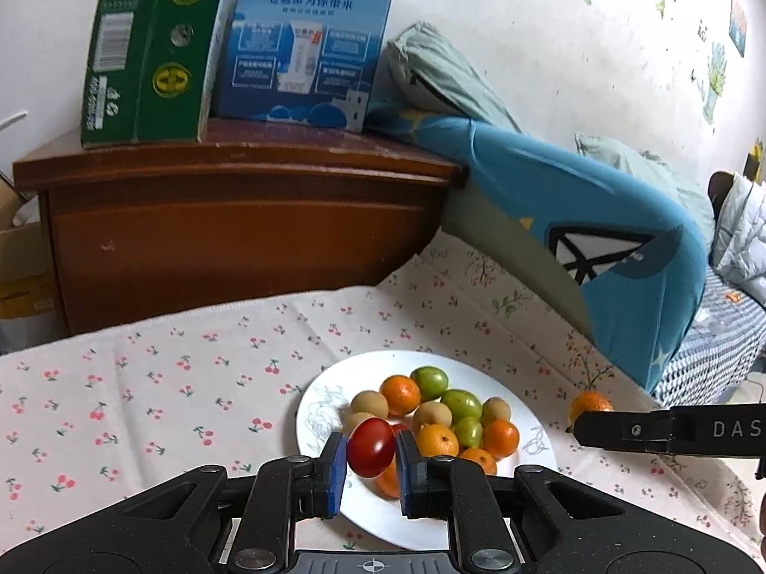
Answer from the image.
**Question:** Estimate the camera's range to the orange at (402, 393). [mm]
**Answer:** 308 millimetres

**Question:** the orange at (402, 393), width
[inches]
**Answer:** 1.1 inches

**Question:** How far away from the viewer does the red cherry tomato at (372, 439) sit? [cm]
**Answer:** 14.5 centimetres

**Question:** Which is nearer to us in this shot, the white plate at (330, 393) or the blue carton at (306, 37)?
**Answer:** the white plate

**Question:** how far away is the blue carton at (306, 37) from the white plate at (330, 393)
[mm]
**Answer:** 520 millimetres

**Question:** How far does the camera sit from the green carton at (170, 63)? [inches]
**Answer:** 9.8 inches

